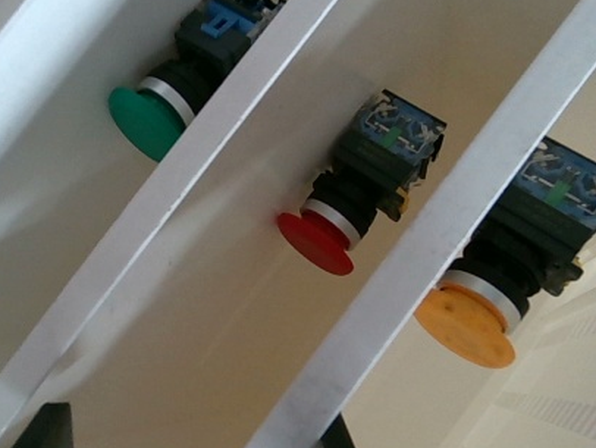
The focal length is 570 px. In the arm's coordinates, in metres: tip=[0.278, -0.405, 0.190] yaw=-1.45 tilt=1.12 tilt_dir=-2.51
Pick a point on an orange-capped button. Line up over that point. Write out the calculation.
Orange-capped button: at (467, 320)
Where the gripper would land: (108, 342)
Offset right in the image ~ 0.089 m
Offset up in the image ~ -0.011 m (measured in the arm's xy plane; from this camera angle, the point appears above the landing spot)
Image right, in the arm's axes = (cos(yaw), sin(yaw)) = (cos(-1.45), sin(-1.45)) = (0.121, -0.993)
Image up, in the arm's axes = (-sin(yaw), cos(yaw)) = (0.993, 0.121)
Move = offset right * image right + offset up * image up = 0.089 * (0.121, -0.993) + (-0.011) * (0.993, 0.121) = (0.000, -0.090) m
Target = tip + move = (0.278, -0.405) + (0.000, -0.090) = (0.278, -0.495) m
Length of the move = sqrt(0.000**2 + (-0.090)**2) = 0.090 m
Lined up before moving (within 0.02 m)? 0.090 >= 0.02, so no
